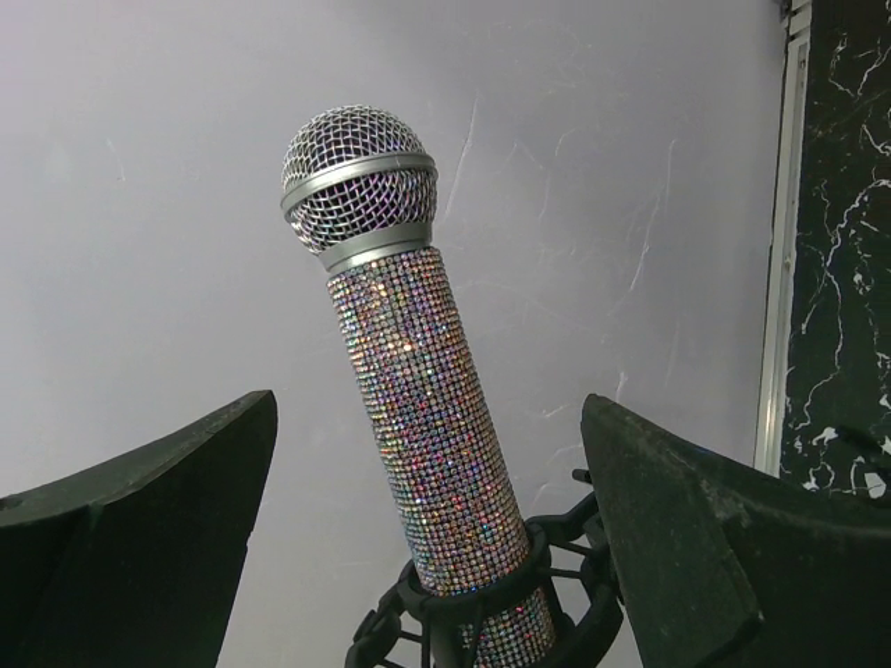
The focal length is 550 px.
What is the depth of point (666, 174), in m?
0.51
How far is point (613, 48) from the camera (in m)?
0.49
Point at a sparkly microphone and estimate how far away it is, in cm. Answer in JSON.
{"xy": [359, 174], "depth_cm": 15.1}
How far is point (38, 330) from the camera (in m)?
0.30
